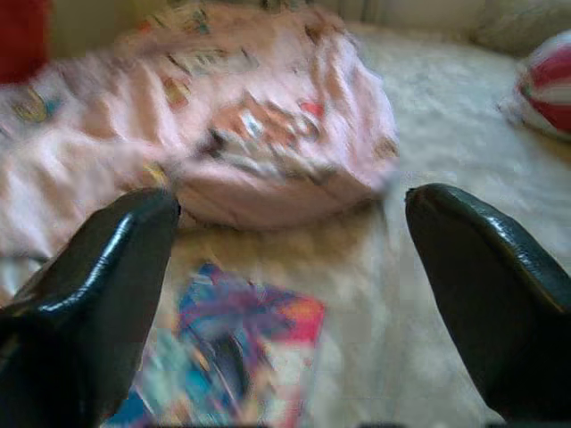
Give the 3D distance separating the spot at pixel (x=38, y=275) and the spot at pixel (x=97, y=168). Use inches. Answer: About 16.1 inches.
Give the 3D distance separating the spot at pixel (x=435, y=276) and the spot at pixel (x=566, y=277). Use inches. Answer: About 1.2 inches.
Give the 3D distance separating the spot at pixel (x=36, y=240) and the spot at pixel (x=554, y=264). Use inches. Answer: About 16.4 inches.
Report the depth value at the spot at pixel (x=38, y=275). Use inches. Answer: About 2.4 inches.
